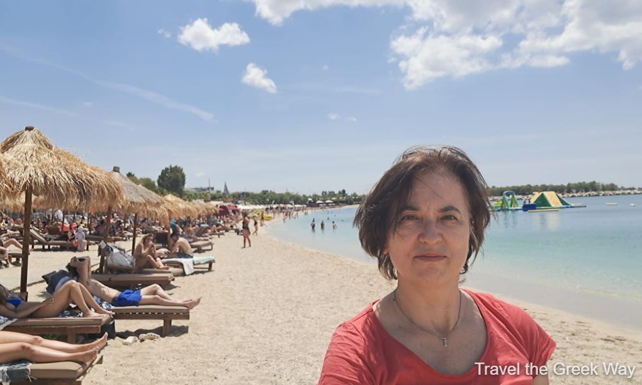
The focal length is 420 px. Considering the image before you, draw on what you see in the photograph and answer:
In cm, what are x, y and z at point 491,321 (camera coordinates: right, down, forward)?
(51, 38, 126)

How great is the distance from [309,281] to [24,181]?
6985mm

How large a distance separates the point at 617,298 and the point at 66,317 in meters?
12.2

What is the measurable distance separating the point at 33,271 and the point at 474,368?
1145cm

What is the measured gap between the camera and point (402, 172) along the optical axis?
1249mm

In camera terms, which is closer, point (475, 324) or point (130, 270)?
point (475, 324)

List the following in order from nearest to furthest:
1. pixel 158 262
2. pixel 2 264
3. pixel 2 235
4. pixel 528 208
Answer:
pixel 158 262 → pixel 2 264 → pixel 2 235 → pixel 528 208

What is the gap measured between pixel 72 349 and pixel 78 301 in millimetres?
1327

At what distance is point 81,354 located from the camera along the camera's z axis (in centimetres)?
367

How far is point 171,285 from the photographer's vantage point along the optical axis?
9.58 m

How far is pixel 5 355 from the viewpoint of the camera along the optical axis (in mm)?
3422

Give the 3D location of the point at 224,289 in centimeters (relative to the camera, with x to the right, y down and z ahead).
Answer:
(-212, 214, 931)

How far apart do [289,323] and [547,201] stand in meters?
78.3

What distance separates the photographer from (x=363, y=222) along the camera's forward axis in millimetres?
1354

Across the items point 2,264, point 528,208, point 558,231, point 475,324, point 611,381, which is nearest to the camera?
point 475,324

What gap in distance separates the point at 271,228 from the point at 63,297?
42.9 metres

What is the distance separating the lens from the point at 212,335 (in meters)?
5.81

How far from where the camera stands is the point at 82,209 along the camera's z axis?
728 centimetres

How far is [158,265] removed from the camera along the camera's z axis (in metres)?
9.12

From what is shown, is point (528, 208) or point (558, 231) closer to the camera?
point (558, 231)

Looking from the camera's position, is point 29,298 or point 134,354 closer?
point 134,354

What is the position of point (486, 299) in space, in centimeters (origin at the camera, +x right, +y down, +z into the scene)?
(53, 34, 136)

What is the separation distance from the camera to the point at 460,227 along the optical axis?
1.19 m
